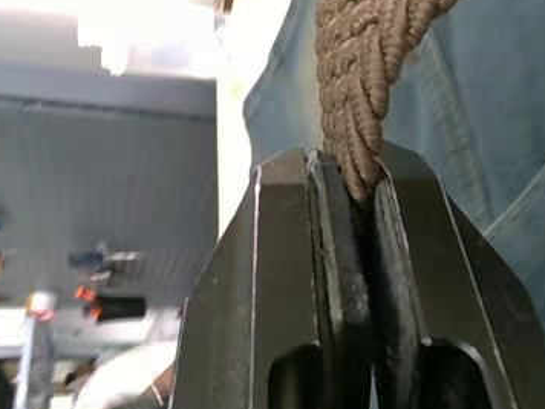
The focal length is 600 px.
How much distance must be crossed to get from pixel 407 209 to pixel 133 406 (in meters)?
0.23

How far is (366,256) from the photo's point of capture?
0.236 ft

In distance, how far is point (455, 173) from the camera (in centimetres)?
21.3

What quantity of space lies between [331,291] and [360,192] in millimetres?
16

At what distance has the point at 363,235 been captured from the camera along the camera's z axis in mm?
73

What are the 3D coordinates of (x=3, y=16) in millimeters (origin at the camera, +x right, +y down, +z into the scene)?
(-390, -273, 855)

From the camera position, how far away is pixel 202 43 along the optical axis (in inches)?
23.60

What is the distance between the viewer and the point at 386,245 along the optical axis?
0.07 meters

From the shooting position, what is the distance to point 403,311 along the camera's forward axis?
6.1cm

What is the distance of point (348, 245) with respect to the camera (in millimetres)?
67

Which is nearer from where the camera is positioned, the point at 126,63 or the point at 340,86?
the point at 340,86

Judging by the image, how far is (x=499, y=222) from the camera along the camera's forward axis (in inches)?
7.23

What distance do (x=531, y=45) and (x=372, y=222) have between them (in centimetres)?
12.5

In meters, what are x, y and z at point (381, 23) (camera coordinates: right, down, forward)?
(0.013, -0.022, 0.069)

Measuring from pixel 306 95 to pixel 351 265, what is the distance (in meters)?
0.37

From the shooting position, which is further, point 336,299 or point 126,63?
point 126,63

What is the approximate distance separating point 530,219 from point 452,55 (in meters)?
0.07

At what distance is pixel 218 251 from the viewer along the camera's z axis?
2.71 inches

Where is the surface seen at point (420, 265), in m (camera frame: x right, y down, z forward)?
(0.016, 0.006, 0.062)

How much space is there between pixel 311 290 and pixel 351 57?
0.097ft
